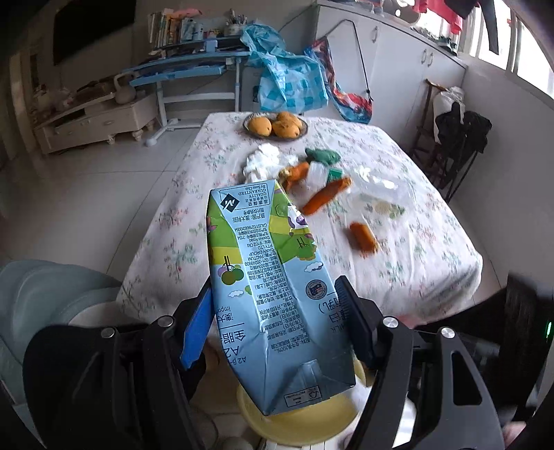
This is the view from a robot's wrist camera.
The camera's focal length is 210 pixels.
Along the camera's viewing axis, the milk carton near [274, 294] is 9.7 centimeters out.
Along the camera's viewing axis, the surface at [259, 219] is 11.8 centimeters out.
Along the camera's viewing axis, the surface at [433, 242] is 26.7 centimeters out.
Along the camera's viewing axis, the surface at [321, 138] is 45.7 centimeters out.
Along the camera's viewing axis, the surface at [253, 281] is 10.1 centimeters out.
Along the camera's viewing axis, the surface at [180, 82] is 120.8 centimeters out.
